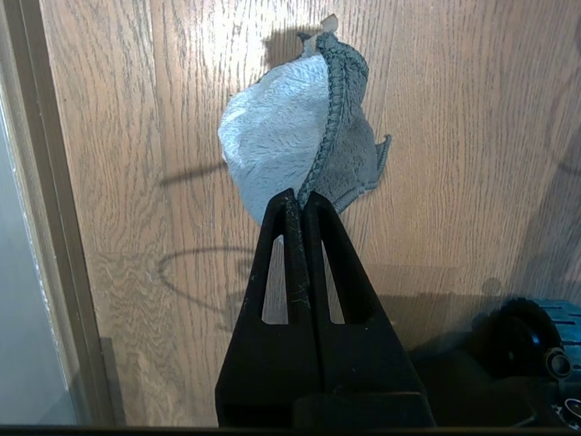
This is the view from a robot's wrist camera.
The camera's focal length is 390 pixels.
What's the depth to the spot at pixel 457,147?
Answer:
48.6 cm
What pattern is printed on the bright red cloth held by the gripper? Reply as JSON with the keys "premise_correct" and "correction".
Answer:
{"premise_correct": false, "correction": "The cloth is not bright red; it is a grey-blue colour."}
The spot at pixel 414,100 to the blue-rimmed base wheel @ 573,330, how far?
Answer:
31.5 cm
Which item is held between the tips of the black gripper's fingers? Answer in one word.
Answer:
Cloth
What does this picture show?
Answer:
A black two-fingered robot gripper pinches a grey-blue cloth above a wood-grain surface.
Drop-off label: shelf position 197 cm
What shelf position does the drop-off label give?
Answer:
197 cm
